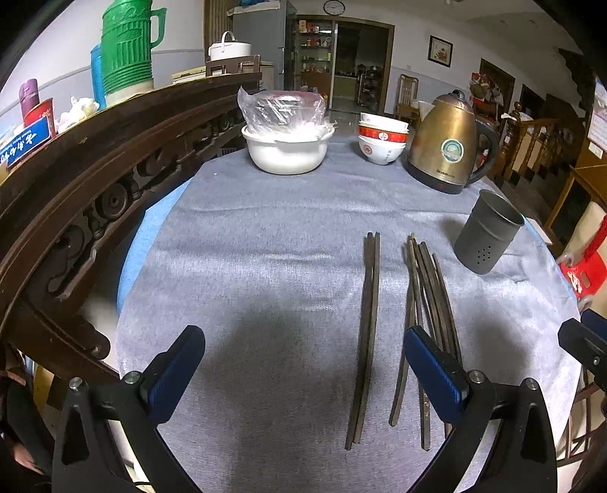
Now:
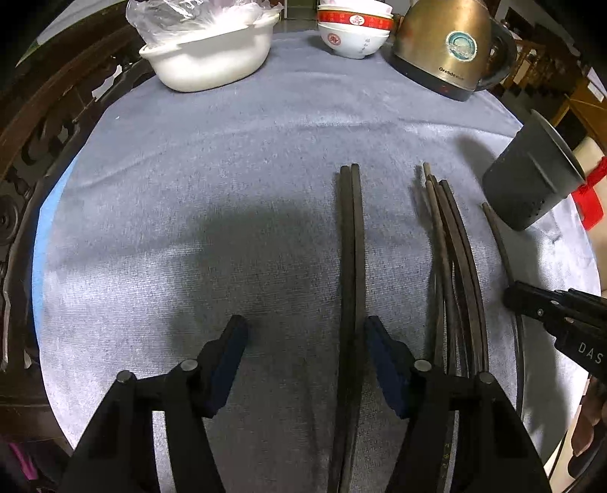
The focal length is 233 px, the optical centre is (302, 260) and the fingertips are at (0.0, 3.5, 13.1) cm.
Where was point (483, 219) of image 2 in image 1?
[449, 266]
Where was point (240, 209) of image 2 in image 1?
[308, 247]
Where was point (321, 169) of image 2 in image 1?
[352, 234]
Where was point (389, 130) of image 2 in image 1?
[394, 216]
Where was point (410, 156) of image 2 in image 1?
[404, 231]
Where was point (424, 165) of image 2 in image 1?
[411, 234]
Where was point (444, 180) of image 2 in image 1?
[423, 242]
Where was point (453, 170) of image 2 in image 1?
[433, 240]
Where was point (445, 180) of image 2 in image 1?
[424, 242]
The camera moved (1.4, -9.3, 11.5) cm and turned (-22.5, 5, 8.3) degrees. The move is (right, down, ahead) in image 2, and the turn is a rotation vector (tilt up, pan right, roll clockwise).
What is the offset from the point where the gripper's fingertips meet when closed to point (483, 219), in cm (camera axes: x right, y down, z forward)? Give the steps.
Match in image 1: (449, 266)
Lens distortion: too large to triangulate
Depth ≈ 15.8 cm
Right of the camera ≈ 16.0 cm
Down from the camera ≈ -3.6 cm
Offset = (right, down, depth) - fingertips = (16.0, -3.6, 15.8) - (0.0, 3.5, 13.1) = (16.0, -7.1, 2.7) cm
If I closed now, would that point be between the fingertips? no
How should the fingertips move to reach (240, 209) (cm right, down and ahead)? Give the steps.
Match in image 1: (308, 247)
Lens distortion: small
Corrected for the turn = (308, 247) rotated by (22.5, -5, -8.3) degrees = (278, 149)
Shift in y = 149 - 209 = -60 px
Pixels from centre = 149 - 260 = -111 px
Depth = (focal length · move down - pixels from centre · move ahead) / shift = (233 · (-9.3) - (-111) · 11.5) / (-60) = (-2166.9 - (-1276.5)) / (-60) = -890.4 / (-60) = 14.8 cm
Right of the camera ≈ -4.1 cm
Down from the camera ≈ -3.4 cm
Offset = (right, down, depth) - fingertips = (-4.1, -3.4, 14.8) - (0.0, 3.5, 13.1) = (-4.1, -6.9, 1.7) cm
If I closed now, would that point be between the fingertips? no
